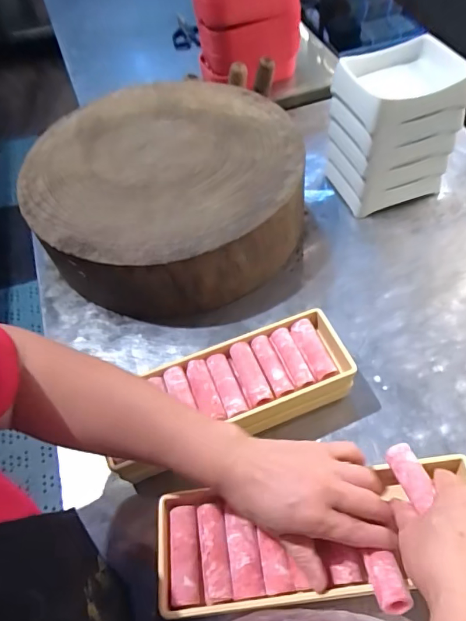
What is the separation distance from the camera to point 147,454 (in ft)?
1.133

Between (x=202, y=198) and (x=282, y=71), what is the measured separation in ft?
1.610

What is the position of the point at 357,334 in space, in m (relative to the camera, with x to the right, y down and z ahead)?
(0.167, 0.032, 0.574)

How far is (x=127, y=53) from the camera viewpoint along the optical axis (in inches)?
47.28

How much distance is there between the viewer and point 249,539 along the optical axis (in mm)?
358

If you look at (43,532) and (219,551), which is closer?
(43,532)

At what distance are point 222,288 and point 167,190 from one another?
15.4 centimetres

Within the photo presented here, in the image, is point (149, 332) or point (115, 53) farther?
point (115, 53)

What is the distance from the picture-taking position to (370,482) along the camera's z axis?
13.25 inches

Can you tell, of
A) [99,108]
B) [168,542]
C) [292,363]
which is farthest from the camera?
[99,108]

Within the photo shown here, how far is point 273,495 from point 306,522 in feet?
0.102

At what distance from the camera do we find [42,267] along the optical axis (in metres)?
0.706

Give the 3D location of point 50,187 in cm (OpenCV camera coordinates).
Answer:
(-25.0, -16.7, 64.1)

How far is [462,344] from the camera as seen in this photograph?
1.783ft

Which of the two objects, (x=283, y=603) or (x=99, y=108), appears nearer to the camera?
(x=283, y=603)

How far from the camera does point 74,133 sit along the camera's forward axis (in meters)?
0.727

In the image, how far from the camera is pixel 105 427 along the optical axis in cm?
34.7

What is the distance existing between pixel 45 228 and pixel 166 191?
6.51 inches

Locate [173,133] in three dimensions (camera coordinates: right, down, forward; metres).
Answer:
(-0.090, -0.268, 0.708)

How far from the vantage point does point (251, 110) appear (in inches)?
28.40

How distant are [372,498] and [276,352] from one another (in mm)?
209

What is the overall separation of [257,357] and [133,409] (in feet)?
0.622

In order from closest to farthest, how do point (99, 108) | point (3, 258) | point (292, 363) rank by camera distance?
point (292, 363)
point (99, 108)
point (3, 258)
